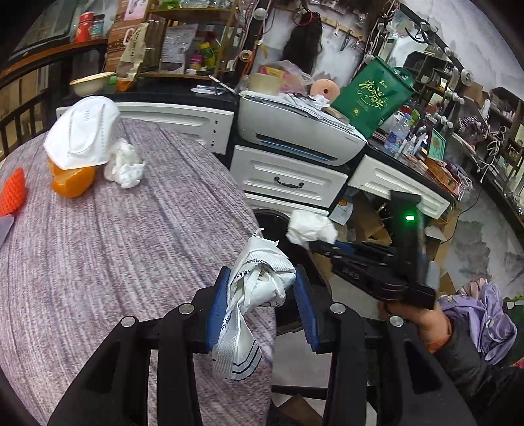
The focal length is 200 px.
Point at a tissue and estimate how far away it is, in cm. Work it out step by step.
Pixel: (311, 228)
Edge pixels: (288, 222), (336, 240)
Apparent size = √((336 − 288)² + (240 − 222)²) = 51 px
True size ≈ 7.0 cm
Distance from the camera = focal length × true size ÷ apparent size = 200 × 7.0 ÷ 51 = 27.5 cm
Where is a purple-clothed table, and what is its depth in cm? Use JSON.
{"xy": [98, 246], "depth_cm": 16.1}
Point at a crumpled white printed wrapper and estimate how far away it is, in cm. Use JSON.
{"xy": [259, 288], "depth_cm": 10.1}
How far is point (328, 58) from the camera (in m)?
0.693
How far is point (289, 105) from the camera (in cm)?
50.2
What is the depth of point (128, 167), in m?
0.215
